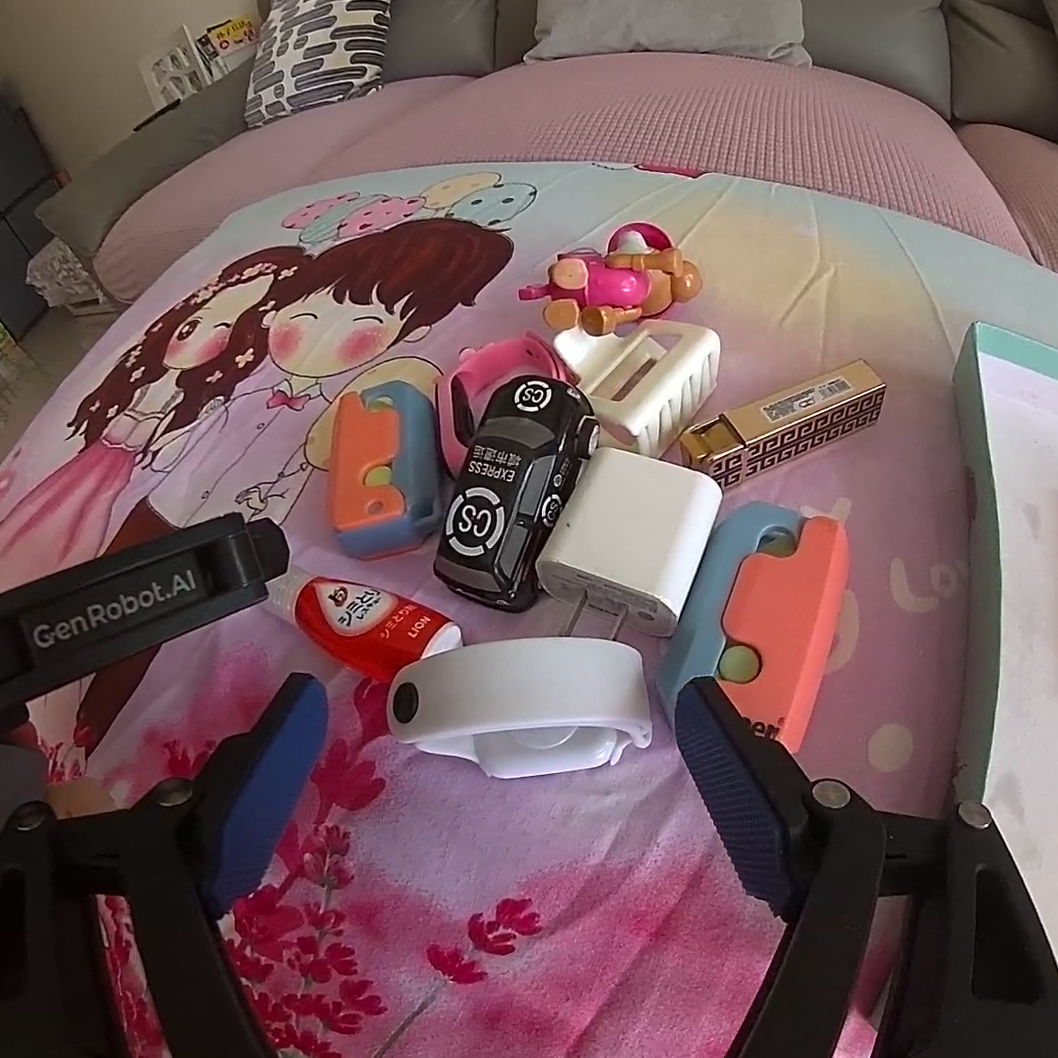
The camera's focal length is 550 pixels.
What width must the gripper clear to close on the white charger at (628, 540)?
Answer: ~4.1 centimeters
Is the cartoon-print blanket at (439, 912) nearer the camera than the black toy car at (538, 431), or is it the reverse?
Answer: The cartoon-print blanket
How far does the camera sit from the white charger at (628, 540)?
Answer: ~14.5 centimeters
